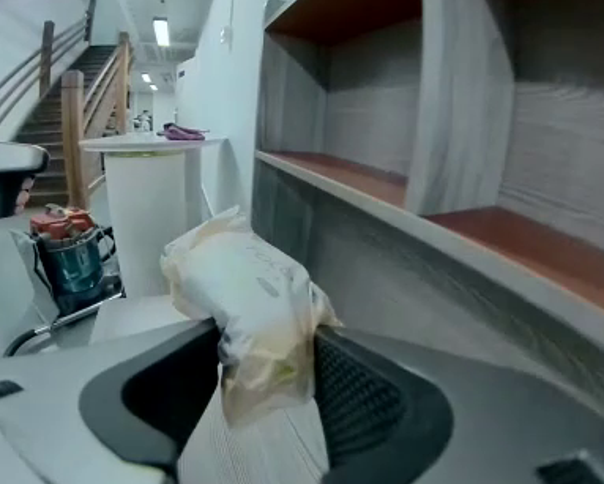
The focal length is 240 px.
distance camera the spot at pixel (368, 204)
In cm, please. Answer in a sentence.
Measured from the camera, the spot at pixel (368, 204) is 16.3 centimeters away.

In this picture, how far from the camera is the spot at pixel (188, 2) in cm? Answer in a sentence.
Measured from the camera, the spot at pixel (188, 2) is 179.2 centimeters away.

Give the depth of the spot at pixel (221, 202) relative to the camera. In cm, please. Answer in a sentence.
The spot at pixel (221, 202) is at a depth of 133.4 centimeters.

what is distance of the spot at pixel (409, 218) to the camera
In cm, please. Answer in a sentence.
The distance between the camera and the spot at pixel (409, 218) comes out to 13.5 centimeters.

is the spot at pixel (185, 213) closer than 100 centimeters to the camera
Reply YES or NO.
YES.

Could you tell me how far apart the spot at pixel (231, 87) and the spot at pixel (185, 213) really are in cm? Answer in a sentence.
As the crow flies, the spot at pixel (231, 87) to the spot at pixel (185, 213) is 66.4 centimeters.

